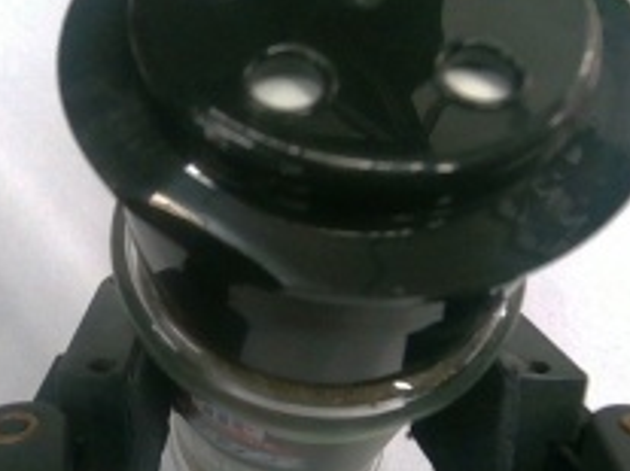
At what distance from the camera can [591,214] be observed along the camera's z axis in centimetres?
3.8

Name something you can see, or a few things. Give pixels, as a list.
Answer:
- small glass jar [278, 448]

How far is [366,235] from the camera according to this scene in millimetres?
36

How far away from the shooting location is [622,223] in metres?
0.172

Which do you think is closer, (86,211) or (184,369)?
(184,369)

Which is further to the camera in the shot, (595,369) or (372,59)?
(595,369)

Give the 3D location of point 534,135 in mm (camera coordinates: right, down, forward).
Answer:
(11, -5, 37)

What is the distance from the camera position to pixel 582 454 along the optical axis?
0.229ft

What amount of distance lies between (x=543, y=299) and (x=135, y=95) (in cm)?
13.7

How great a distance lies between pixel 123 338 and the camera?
0.242ft

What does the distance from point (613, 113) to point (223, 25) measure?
23 mm

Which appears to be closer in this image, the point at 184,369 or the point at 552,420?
the point at 184,369

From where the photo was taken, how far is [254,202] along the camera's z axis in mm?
36

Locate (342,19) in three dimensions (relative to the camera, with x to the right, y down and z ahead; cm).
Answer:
(0.1, -1.2, 3.9)

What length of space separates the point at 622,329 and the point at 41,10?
0.177 meters

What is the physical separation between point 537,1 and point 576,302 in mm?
128

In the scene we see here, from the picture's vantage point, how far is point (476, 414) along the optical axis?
8.0 cm

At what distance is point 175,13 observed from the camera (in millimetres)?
38
